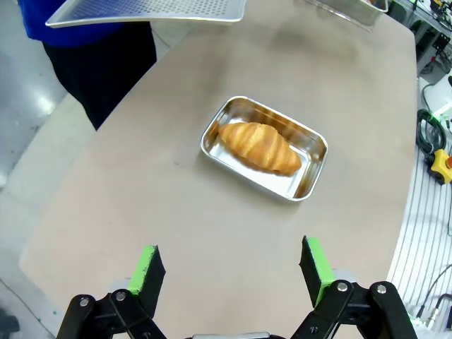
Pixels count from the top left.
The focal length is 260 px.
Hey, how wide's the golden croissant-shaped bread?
6.9 cm
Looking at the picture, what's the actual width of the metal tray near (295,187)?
12.0 cm
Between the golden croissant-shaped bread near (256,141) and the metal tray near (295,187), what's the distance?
10.2 cm
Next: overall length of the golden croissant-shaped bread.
14.5 cm
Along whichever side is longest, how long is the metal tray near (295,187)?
19.2 cm
